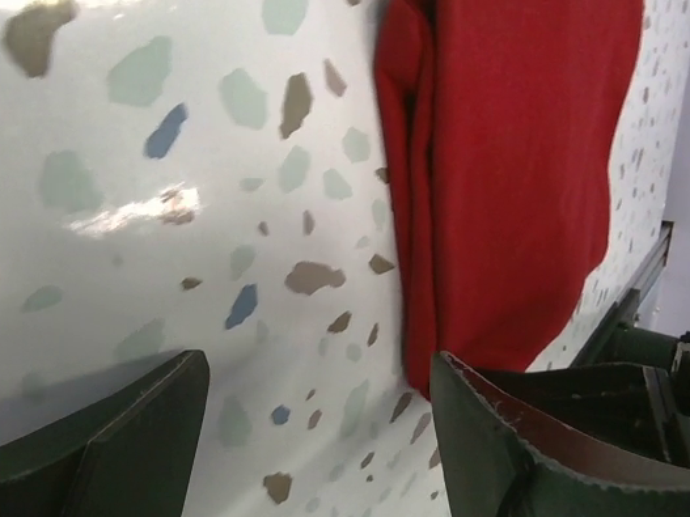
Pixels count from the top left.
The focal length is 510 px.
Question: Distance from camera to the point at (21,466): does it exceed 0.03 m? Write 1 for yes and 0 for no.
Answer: 1

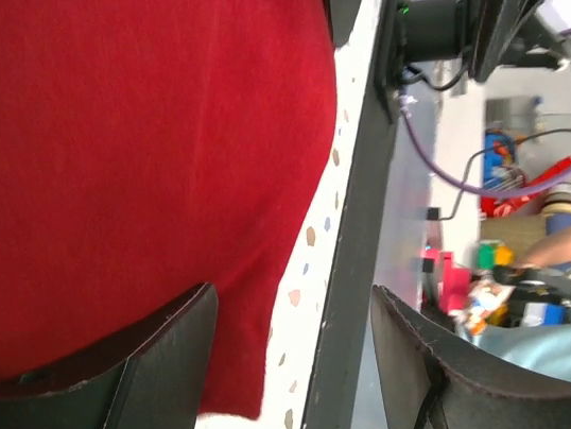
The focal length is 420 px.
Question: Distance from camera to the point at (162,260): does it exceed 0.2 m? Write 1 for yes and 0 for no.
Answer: 0

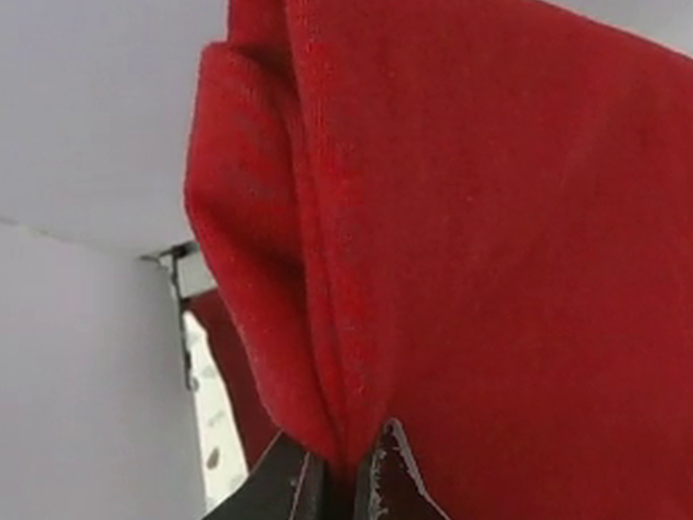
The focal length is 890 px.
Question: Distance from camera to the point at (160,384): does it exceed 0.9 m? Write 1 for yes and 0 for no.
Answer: 0

